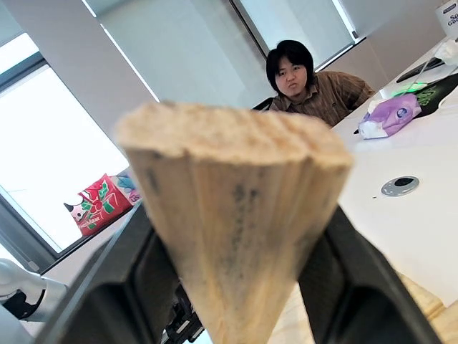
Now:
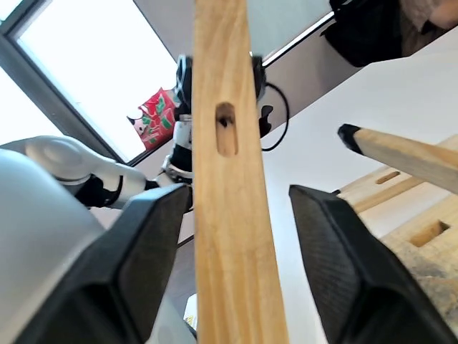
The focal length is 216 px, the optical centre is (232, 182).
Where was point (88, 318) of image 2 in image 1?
on the gripper
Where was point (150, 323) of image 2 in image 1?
on the gripper
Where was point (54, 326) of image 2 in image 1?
on the gripper
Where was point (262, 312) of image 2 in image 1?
out of view
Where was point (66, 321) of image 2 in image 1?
on the gripper
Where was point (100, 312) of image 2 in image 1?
on the gripper
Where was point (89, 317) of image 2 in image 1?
on the gripper
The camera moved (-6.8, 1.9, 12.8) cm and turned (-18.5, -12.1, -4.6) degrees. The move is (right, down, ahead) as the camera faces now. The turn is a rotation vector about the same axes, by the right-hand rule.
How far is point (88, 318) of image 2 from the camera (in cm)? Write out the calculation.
Match in image 1: it moves with the camera, so can't triangulate
Estimated depth ~ 5.0 cm
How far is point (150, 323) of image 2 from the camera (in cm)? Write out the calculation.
Match in image 1: it moves with the camera, so can't triangulate
Estimated depth ~ 6.9 cm
